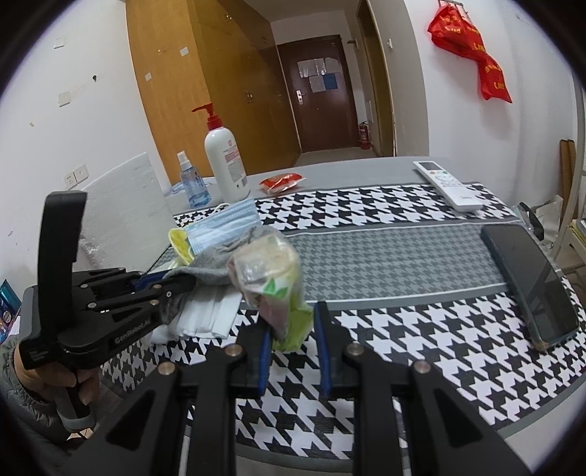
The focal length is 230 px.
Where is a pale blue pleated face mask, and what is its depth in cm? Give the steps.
Pixel: (226, 225)
Edges: (189, 242), (257, 211)
Apparent span = √((257 − 189)² + (242 − 211)²) = 75 px
Actual span ≈ 9.0 cm
Distance from the camera = focal length × actual span ÷ apparent span = 230 × 9.0 ÷ 75 = 27.6 cm
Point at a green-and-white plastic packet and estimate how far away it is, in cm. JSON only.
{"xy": [265, 270], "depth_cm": 8.2}
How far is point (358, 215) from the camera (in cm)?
28.5
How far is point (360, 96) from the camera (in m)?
2.877
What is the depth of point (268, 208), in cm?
35.8
